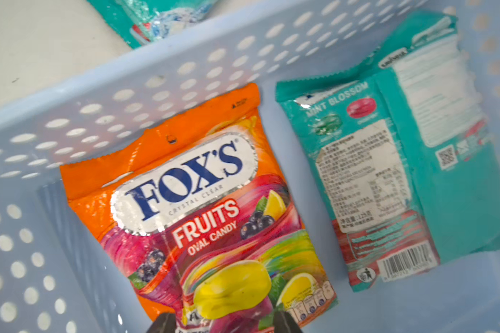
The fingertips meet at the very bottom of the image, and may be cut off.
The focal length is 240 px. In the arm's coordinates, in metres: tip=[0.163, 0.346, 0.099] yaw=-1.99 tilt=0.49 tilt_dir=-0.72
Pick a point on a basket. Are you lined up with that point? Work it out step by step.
Basket: pixel (13, 308)
Spot straight below the gripper: (211, 272)
Offset right in the picture ~ -0.099 m
Offset up in the picture ~ -0.005 m
Picture right, in the arm's axes = (cos(yaw), sin(yaw)) = (cos(-1.99), sin(-1.99)) = (-0.407, -0.913)
Picture up, in the arm's axes = (-sin(yaw), cos(yaw)) = (0.913, -0.407)
Move = offset right * picture right + offset up * picture up = -0.099 * (-0.407, -0.913) + (-0.005) * (0.913, -0.407) = (0.036, 0.092) m
New position = tip + move = (0.163, 0.346) + (0.036, 0.092) = (0.199, 0.438) m
Distance to move = sqrt(0.036**2 + 0.092**2) = 0.099 m
Lined up (within 0.02 m)? 0.099 >= 0.02, so no
